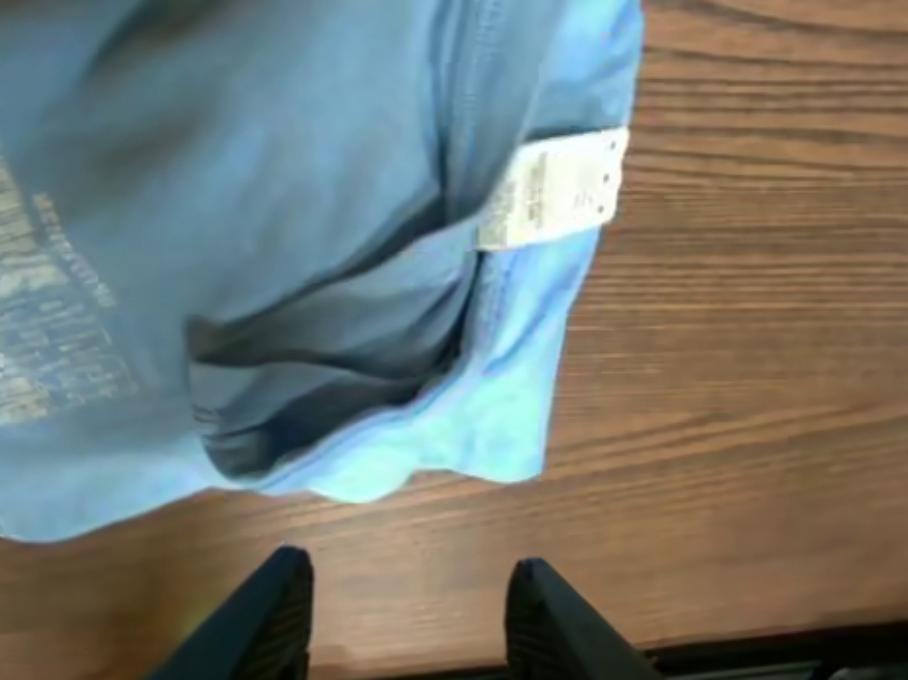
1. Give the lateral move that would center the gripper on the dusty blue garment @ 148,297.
Left 6.8 cm
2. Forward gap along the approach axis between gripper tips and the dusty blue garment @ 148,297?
Around 8.3 cm
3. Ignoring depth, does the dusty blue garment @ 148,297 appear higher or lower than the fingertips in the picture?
Higher
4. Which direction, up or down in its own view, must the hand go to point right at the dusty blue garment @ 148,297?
Up
